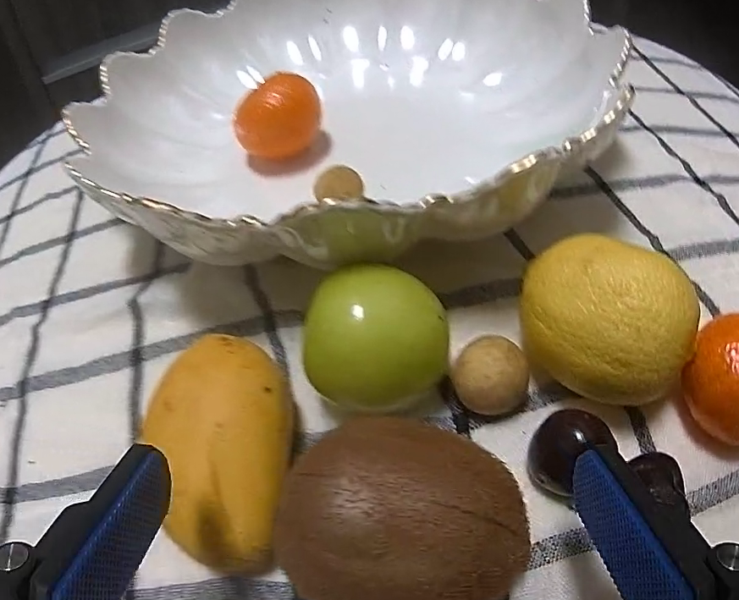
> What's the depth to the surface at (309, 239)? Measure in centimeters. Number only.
16.0
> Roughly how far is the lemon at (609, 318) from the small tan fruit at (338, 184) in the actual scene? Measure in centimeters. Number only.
12.9
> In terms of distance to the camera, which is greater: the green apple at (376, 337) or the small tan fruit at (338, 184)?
small tan fruit
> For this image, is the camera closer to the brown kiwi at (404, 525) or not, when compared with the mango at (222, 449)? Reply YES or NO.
YES.
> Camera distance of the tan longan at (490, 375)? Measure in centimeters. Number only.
15.9
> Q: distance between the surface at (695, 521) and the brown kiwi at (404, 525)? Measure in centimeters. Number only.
10.4
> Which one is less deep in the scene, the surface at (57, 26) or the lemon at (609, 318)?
lemon at (609, 318)
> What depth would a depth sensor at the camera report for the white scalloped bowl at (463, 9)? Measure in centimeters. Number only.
30.9
